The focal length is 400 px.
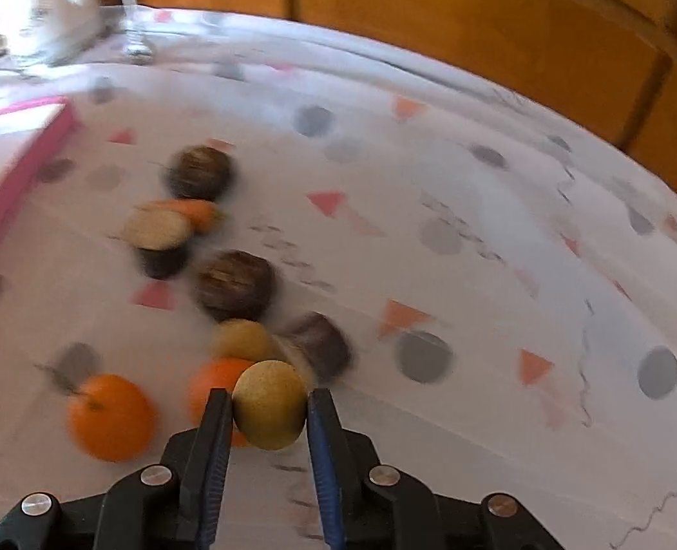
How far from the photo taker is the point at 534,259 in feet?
0.793

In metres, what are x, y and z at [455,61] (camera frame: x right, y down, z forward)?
(0.128, -0.218, 0.355)

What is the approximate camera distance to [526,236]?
0.246 m

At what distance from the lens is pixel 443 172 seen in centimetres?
28.3

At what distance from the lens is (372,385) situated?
194mm

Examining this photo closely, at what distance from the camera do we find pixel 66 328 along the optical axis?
0.187 m

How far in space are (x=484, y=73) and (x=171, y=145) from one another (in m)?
0.311

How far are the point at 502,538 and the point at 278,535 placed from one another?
0.122 m

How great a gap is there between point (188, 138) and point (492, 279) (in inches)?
9.87

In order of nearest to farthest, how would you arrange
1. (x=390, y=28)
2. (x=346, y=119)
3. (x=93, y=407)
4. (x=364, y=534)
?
(x=364, y=534) < (x=93, y=407) < (x=346, y=119) < (x=390, y=28)

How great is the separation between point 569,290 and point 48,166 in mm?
407

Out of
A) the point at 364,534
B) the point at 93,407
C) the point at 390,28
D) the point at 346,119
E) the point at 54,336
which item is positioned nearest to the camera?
the point at 364,534

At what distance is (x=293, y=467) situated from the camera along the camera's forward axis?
167 mm

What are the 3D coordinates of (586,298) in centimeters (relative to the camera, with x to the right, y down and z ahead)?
(16.1, 1.2, 21.8)

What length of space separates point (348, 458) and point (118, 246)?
0.688 feet

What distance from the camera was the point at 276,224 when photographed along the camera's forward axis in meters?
0.249

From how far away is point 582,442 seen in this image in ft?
0.596

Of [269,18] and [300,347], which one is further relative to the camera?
[269,18]

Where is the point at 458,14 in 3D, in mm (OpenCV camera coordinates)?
(129, -252, 315)

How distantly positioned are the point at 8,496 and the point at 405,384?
0.715 feet

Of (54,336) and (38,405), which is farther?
(54,336)

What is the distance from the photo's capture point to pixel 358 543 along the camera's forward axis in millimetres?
63

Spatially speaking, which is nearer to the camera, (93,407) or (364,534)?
(364,534)
